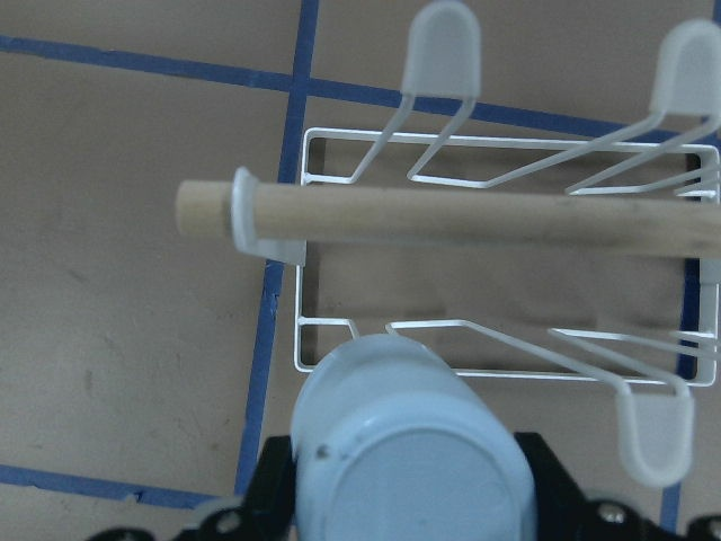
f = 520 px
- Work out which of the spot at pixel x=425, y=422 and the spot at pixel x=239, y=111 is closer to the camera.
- The spot at pixel x=425, y=422
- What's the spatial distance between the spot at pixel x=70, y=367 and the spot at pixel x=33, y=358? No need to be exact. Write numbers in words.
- Two centimetres
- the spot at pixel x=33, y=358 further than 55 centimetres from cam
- No
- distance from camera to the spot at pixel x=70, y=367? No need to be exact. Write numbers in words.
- Twenty-nine centimetres
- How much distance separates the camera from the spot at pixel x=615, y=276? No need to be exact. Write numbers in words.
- Thirty centimetres
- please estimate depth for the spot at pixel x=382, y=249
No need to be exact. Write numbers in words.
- Twenty-nine centimetres
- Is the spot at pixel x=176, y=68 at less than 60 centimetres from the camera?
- Yes
